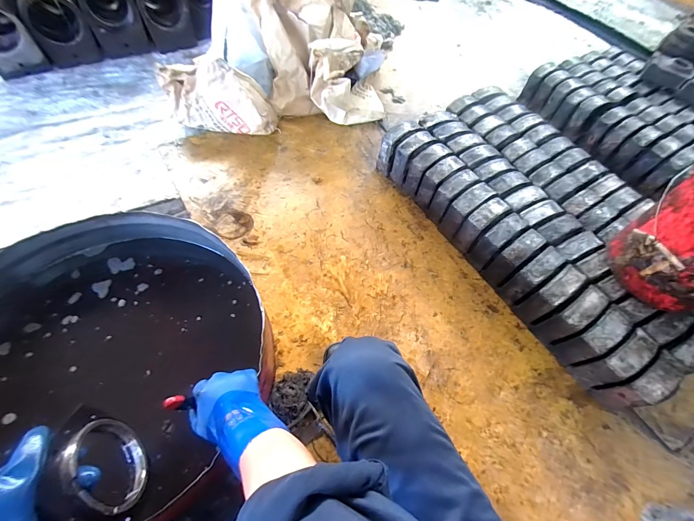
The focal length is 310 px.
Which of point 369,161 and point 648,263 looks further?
point 369,161

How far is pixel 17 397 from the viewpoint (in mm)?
574

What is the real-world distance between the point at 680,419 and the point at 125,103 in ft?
7.294

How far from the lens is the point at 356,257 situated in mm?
1075

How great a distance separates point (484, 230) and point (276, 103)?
100.0 cm

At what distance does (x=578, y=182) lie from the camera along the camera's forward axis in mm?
1093

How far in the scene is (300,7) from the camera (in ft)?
4.012

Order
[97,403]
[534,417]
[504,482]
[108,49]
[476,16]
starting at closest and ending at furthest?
[97,403] < [504,482] < [534,417] < [108,49] < [476,16]

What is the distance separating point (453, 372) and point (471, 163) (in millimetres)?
700

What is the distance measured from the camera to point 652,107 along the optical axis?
4.458ft

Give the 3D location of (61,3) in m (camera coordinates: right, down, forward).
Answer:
(-1.139, -1.026, 1.251)

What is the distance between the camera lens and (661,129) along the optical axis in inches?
50.09

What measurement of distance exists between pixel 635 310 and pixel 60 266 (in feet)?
4.734

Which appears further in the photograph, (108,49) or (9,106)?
(108,49)

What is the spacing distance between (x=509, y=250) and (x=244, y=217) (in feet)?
2.876

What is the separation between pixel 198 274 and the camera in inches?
27.39

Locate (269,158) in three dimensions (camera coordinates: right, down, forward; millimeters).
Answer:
(-314, -410, 1267)

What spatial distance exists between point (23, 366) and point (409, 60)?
1.963 metres

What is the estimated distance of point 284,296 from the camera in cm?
99.1

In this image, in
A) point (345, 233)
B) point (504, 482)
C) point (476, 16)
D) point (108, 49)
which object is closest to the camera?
point (504, 482)

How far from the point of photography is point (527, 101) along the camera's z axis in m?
1.512

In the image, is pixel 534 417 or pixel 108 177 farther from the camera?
pixel 108 177

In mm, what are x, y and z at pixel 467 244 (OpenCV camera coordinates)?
(410, -55, 1066)
